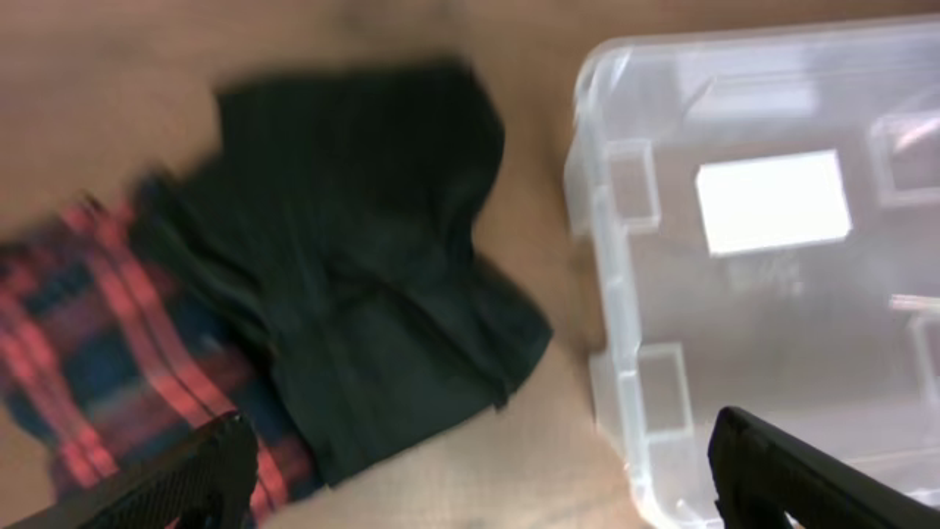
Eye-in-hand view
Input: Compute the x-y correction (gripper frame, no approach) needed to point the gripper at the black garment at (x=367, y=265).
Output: In gripper coordinates, pointing the fingers straight at the black garment at (x=367, y=265) calls for a shift of 0.075 m left and 0.078 m down.
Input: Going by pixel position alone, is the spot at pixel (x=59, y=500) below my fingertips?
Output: Yes.
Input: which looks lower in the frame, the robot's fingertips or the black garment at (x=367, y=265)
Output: The robot's fingertips are lower in the frame.
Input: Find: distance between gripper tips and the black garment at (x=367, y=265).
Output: The black garment at (x=367, y=265) lies roughly 0.260 m from the fingertips.
